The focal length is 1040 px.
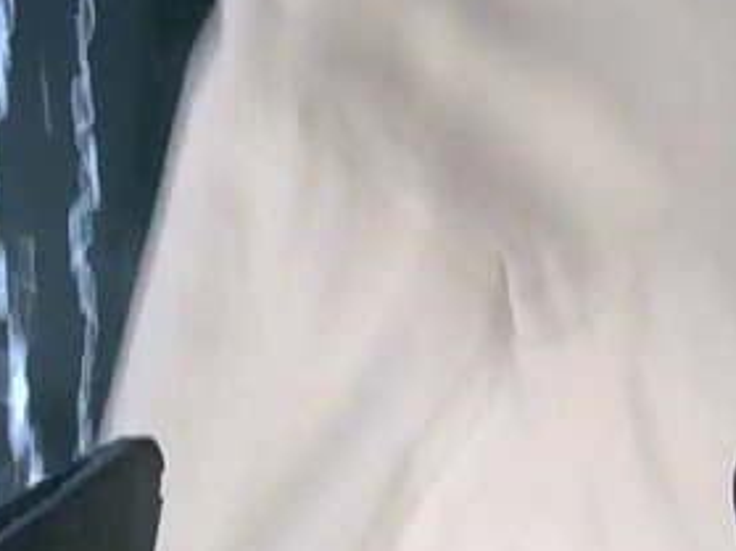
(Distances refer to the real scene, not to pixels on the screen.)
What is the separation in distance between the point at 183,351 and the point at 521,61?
0.130 meters

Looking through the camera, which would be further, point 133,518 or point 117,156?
point 117,156

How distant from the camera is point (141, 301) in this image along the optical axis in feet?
1.044

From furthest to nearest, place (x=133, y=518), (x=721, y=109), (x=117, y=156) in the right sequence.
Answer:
(x=117, y=156)
(x=721, y=109)
(x=133, y=518)

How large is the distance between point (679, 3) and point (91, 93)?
6.70 inches

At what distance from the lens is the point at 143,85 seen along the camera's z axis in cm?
31.0

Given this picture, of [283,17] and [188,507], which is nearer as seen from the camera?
[283,17]

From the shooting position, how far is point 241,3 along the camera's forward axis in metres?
0.297

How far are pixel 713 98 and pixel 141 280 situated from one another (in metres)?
0.173

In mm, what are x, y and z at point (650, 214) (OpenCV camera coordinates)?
(74, -16, 267)

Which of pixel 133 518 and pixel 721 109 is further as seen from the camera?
pixel 721 109

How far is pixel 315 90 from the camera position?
0.293m

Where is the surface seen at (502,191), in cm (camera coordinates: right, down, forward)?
(3.7, -2.3, 27.8)

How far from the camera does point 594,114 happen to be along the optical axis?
269 millimetres

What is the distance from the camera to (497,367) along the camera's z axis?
28.5 centimetres

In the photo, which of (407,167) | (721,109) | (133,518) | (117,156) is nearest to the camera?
(133,518)

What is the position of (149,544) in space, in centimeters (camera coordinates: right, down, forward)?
(-3.0, 3.8, 14.5)

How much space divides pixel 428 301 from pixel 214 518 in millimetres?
99

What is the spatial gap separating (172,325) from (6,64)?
9.3cm

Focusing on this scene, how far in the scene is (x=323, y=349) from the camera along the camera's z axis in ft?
0.985

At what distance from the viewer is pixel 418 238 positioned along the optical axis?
0.287 meters

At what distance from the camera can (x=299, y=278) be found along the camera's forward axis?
0.299 meters

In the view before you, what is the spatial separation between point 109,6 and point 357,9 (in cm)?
7.5
